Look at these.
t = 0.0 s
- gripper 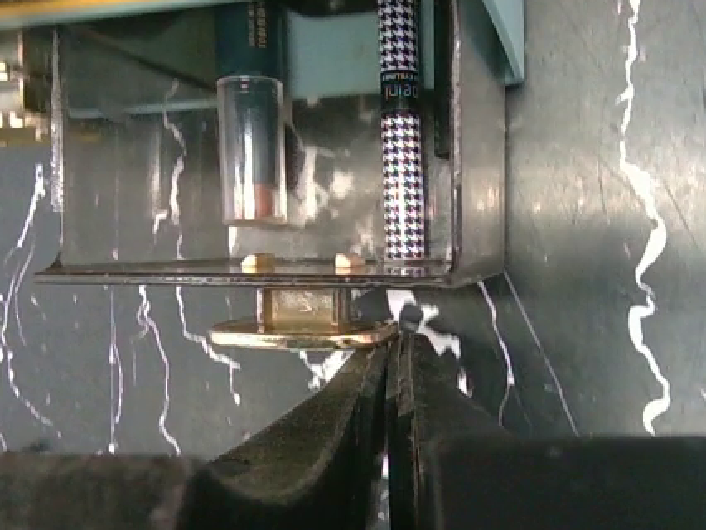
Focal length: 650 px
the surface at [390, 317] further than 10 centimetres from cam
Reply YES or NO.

YES

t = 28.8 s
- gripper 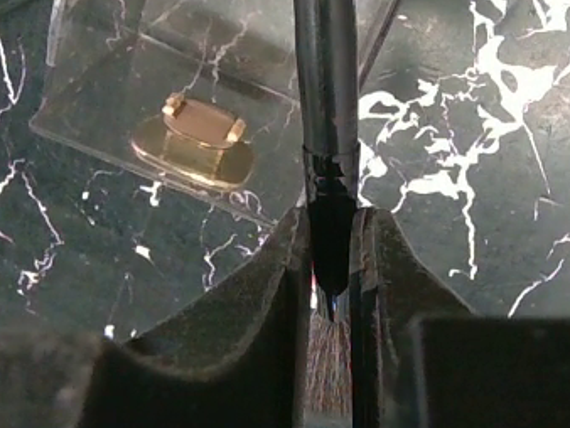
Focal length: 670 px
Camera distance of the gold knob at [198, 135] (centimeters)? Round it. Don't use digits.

twenty-one centimetres

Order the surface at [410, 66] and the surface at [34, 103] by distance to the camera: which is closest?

the surface at [410, 66]

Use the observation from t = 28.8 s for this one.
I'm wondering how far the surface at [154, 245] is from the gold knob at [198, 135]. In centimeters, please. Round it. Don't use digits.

ten centimetres

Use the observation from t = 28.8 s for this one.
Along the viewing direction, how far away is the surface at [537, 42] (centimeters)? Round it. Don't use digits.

twenty-one centimetres

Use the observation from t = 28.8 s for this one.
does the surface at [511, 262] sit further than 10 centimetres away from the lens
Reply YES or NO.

YES

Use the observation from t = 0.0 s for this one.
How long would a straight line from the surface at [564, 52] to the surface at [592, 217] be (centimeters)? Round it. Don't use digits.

four centimetres

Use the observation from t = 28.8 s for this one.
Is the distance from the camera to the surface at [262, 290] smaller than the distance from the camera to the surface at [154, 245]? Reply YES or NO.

YES

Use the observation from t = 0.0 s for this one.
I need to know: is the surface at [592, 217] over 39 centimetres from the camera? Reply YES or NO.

NO

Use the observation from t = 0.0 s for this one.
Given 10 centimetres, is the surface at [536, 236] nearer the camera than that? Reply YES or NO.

NO

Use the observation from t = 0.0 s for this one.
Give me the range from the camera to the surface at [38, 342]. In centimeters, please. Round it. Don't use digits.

twenty-two centimetres

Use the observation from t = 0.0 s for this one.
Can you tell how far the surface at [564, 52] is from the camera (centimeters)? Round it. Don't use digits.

sixteen centimetres

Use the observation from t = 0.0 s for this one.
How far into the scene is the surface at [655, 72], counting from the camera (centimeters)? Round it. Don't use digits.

fifteen centimetres

